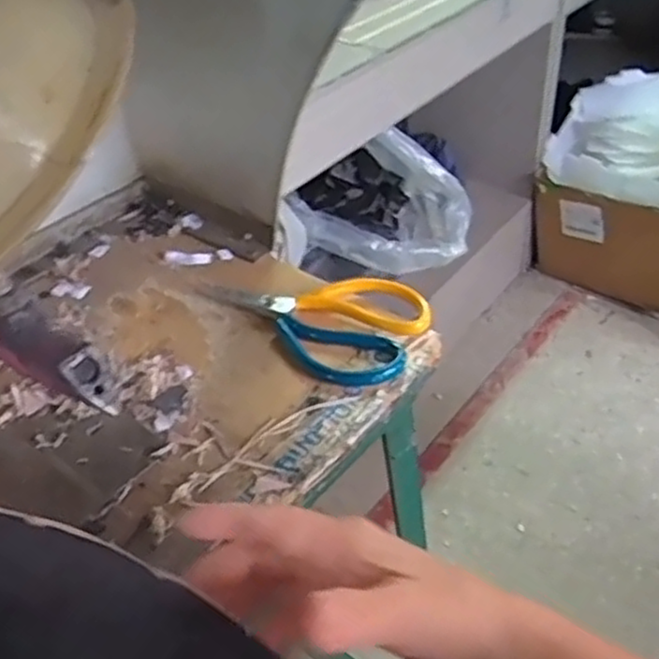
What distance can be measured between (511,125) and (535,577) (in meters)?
1.016

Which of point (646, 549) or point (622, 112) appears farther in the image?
point (622, 112)

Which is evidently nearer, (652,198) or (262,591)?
(262,591)

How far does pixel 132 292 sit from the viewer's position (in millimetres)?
624

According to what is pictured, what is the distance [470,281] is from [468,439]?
0.505 m

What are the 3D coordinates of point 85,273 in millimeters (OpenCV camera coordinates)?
(-208, -48, 641)

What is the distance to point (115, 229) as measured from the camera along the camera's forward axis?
68.9cm

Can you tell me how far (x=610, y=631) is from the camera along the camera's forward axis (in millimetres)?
1174

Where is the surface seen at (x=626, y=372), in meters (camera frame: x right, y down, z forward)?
(0.670, 0.096, 1.621)

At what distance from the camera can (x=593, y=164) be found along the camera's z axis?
1.587 metres

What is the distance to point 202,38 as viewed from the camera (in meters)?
0.560

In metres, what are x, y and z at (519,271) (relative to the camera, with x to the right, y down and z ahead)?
(0.487, -0.147, 1.851)

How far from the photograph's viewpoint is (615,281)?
1.756m

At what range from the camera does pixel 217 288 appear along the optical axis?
1.989ft

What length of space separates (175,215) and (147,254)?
0.061 metres

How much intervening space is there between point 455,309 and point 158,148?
4.204 ft

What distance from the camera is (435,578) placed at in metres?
0.317

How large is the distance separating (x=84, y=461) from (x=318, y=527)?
0.210m

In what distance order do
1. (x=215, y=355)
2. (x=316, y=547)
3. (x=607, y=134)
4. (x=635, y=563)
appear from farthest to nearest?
(x=607, y=134)
(x=635, y=563)
(x=215, y=355)
(x=316, y=547)

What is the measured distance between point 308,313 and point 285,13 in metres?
0.216

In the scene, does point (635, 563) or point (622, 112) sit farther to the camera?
point (622, 112)

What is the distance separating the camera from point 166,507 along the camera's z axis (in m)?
0.443

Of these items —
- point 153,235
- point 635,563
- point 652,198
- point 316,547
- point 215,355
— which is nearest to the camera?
point 316,547
